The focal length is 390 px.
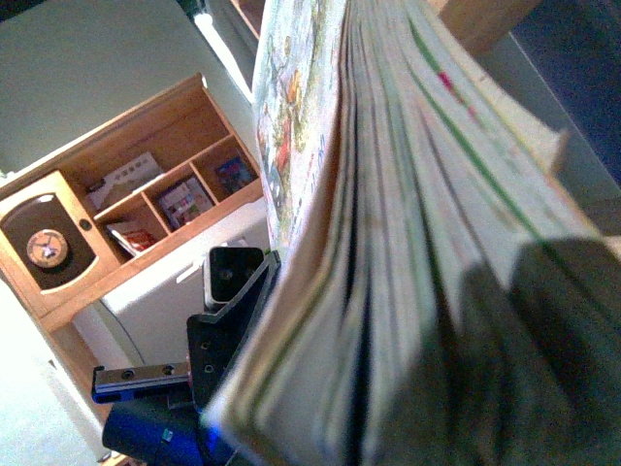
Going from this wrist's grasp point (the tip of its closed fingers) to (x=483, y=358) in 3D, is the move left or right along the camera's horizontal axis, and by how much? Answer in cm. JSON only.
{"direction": "right", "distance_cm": 2.4}

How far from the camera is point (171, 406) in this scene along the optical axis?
0.827 feet

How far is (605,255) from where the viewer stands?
6.6cm

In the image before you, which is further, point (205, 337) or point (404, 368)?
point (205, 337)

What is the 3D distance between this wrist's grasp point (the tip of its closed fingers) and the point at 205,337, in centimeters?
15.3

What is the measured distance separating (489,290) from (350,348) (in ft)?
0.09

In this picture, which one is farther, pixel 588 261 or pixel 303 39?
pixel 303 39

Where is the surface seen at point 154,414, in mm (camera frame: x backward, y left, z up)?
(-250, 102, -115)

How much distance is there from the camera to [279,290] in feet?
0.24

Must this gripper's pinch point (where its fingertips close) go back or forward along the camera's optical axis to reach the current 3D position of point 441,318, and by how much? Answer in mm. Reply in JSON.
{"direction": "back", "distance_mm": 27}

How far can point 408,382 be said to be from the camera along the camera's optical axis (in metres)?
0.07

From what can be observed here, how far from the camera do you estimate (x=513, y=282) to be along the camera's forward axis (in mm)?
70

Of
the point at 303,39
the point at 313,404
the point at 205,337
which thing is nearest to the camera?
the point at 313,404

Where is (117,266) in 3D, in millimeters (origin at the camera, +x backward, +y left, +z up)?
(-1626, 816, -123)

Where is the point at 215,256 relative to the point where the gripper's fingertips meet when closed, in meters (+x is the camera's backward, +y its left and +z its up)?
(-0.186, 0.078, 0.008)

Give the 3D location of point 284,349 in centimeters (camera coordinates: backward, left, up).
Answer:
(-6.7, 0.5, -2.0)

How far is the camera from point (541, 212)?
6.9cm

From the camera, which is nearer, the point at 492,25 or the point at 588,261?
the point at 588,261

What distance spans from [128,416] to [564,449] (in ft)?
0.84

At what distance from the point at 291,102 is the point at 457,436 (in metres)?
0.14

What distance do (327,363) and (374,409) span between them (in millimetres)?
11

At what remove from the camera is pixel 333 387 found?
0.07 meters

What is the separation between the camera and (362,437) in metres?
0.07

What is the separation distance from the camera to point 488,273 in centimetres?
7.2

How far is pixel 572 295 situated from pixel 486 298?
0.01 metres

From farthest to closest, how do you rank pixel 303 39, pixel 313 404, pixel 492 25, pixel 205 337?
pixel 492 25 > pixel 205 337 > pixel 303 39 > pixel 313 404

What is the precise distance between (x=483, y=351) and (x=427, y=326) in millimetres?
11
